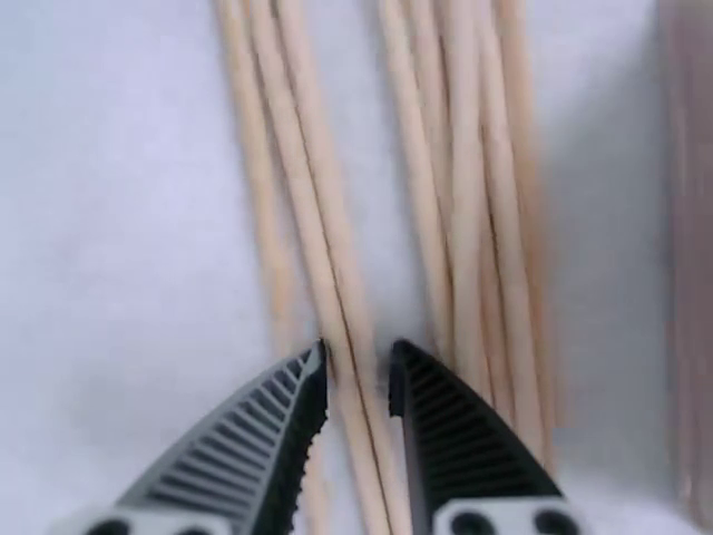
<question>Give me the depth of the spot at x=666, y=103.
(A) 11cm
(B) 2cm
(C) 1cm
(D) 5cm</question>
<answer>(A) 11cm</answer>
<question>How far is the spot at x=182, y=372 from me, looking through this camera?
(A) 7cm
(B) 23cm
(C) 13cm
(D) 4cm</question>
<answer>(C) 13cm</answer>
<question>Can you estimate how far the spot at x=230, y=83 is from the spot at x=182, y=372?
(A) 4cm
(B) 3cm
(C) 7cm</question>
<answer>(C) 7cm</answer>
